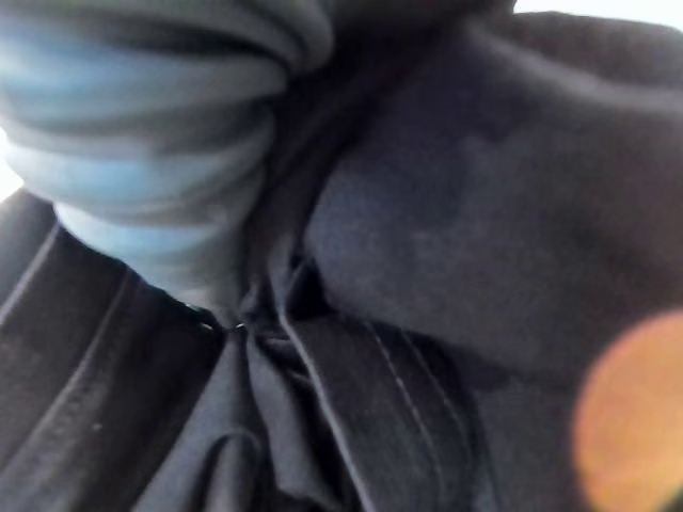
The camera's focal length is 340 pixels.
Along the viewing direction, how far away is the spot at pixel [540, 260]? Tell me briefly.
About 103 millimetres from the camera.
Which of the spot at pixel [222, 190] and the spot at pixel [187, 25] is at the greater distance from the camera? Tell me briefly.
The spot at pixel [222, 190], it's more distant.
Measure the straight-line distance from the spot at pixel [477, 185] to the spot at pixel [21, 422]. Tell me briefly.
About 140 millimetres apart.
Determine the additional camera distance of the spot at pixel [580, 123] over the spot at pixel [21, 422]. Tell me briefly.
Something like 21 millimetres.
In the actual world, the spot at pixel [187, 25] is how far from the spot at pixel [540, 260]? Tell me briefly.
Roughly 107 millimetres.
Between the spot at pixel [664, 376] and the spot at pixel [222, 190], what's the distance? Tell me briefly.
That's roughly 128 millimetres.
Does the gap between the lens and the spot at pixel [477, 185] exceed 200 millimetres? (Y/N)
N
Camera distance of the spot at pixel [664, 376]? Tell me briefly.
Around 92 millimetres.
